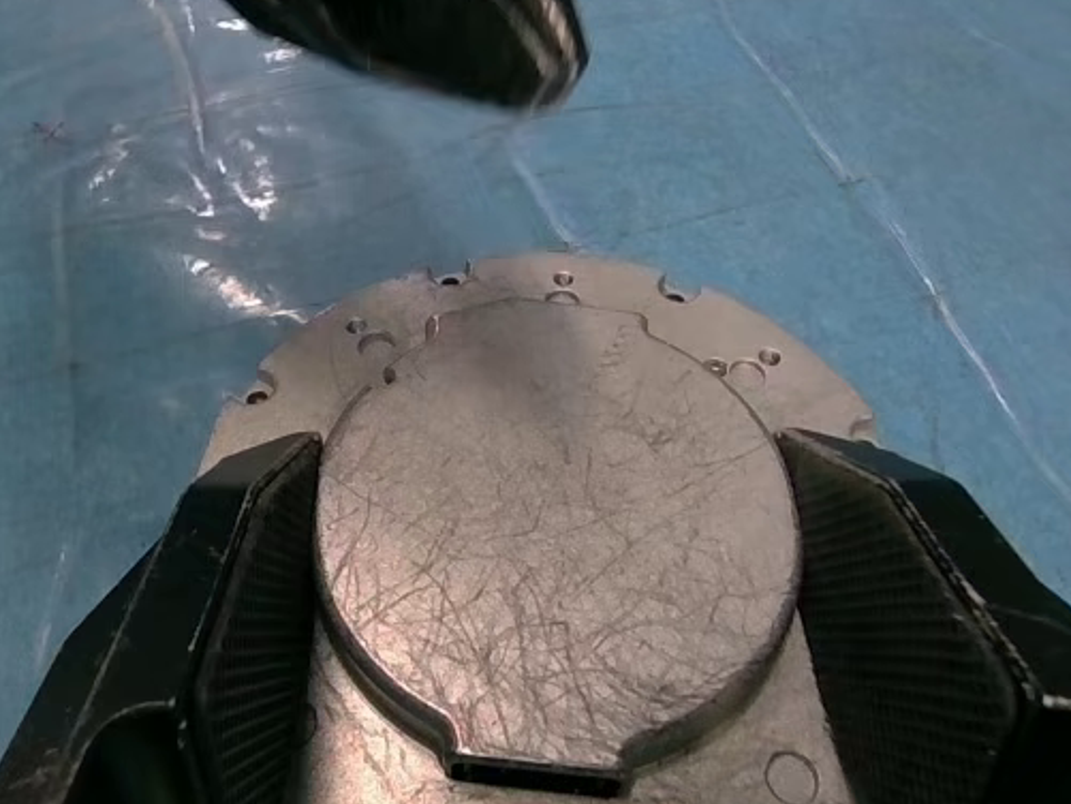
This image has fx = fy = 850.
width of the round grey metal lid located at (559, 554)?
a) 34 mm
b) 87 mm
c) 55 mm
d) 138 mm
c
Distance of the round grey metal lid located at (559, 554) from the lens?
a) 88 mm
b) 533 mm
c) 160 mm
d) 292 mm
a
